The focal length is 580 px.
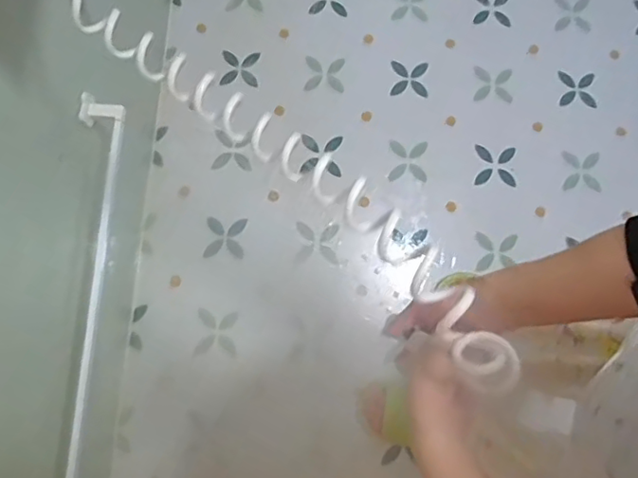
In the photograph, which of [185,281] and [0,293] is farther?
[185,281]

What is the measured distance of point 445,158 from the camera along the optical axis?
4.266ft

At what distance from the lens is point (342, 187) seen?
1270 millimetres

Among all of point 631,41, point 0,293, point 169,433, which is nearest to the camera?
point 0,293

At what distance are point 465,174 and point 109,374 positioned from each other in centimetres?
88.0

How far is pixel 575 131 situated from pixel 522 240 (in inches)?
11.61

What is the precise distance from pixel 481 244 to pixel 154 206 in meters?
0.706

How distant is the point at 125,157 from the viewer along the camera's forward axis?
1203 millimetres

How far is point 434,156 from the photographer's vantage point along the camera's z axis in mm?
1298

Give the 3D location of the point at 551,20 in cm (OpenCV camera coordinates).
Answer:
(55.6, -52.8, 136.2)

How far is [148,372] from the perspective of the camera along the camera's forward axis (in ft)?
4.037

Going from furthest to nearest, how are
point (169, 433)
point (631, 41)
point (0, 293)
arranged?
1. point (631, 41)
2. point (169, 433)
3. point (0, 293)

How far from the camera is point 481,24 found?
4.426 ft

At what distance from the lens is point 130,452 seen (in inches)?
47.42

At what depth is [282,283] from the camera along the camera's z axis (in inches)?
49.19

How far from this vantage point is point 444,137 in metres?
1.311

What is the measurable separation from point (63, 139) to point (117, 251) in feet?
1.319

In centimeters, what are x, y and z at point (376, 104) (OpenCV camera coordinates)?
(13.3, -31.3, 131.7)

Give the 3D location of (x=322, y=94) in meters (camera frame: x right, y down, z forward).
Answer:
(0.008, -0.336, 1.307)

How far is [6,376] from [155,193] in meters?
0.558

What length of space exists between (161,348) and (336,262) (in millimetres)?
411

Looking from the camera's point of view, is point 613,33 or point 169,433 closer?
point 169,433

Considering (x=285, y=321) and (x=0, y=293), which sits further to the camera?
(x=285, y=321)
